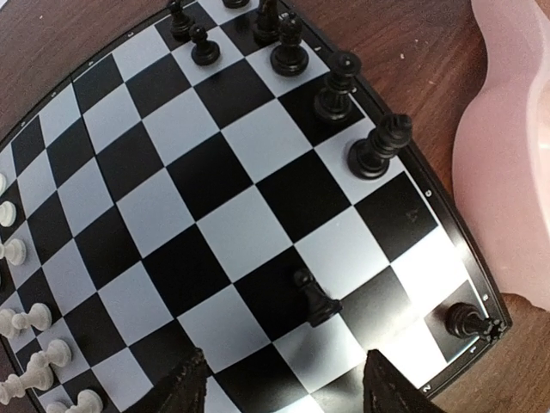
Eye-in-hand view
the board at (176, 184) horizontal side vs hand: left
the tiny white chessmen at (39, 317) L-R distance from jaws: 5.3 inches to the left
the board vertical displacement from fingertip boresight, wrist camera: 1.8 inches up
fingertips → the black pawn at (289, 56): 5.2 inches
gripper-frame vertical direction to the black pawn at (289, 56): up
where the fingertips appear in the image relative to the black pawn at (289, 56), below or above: below
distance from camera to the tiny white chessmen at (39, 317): 4.5 inches
